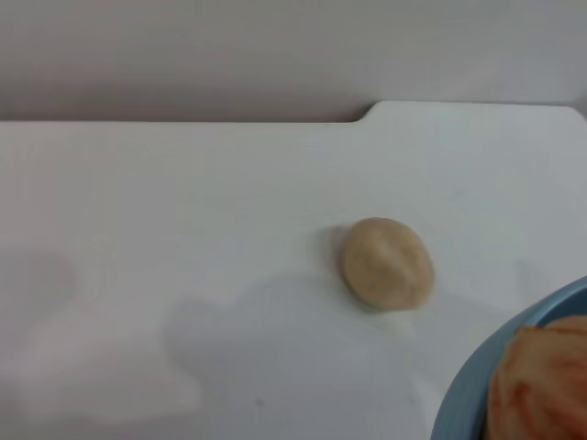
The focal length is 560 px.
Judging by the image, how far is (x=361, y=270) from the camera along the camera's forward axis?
359mm

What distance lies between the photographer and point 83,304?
0.276 m

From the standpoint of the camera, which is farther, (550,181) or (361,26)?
(550,181)

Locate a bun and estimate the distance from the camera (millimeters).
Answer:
(385, 262), 355 millimeters

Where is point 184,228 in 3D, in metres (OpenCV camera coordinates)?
(-0.060, 0.004, 0.329)

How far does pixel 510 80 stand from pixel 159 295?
0.436 m

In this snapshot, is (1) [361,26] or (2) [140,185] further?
(1) [361,26]

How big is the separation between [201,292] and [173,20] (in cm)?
15.7

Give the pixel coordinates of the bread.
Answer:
(541,390)

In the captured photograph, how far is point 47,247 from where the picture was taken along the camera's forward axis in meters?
0.282

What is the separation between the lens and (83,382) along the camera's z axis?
0.258m

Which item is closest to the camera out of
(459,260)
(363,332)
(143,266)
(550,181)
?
(143,266)

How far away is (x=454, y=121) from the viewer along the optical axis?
559mm

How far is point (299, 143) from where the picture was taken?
0.422 m

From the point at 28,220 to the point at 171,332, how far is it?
91mm

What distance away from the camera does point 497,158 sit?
0.565m

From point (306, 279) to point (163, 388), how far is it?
119mm

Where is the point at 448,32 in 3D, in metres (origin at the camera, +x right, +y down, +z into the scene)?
(0.128, -0.151, 0.446)

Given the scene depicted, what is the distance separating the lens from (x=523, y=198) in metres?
0.550
